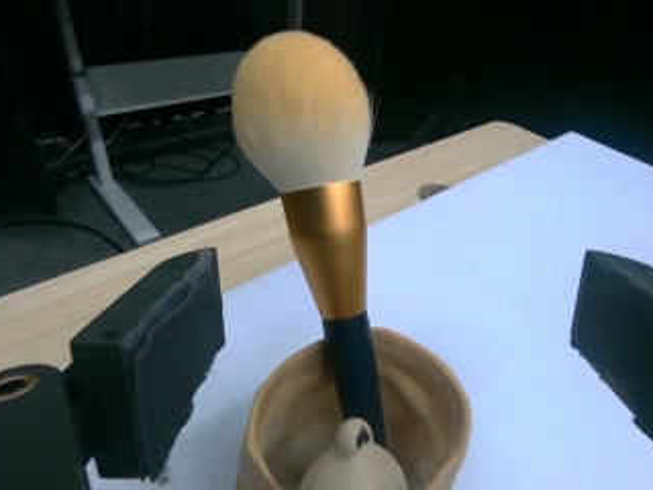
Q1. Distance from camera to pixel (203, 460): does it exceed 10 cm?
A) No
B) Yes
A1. B

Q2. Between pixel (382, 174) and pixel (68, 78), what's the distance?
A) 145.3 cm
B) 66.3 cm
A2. A

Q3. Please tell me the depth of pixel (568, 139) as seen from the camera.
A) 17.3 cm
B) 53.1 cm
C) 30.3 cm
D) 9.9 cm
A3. B

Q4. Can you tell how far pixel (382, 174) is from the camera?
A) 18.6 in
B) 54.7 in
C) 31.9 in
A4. A

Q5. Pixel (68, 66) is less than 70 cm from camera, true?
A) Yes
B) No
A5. B

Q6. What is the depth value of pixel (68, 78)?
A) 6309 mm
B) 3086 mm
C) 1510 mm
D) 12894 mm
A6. C

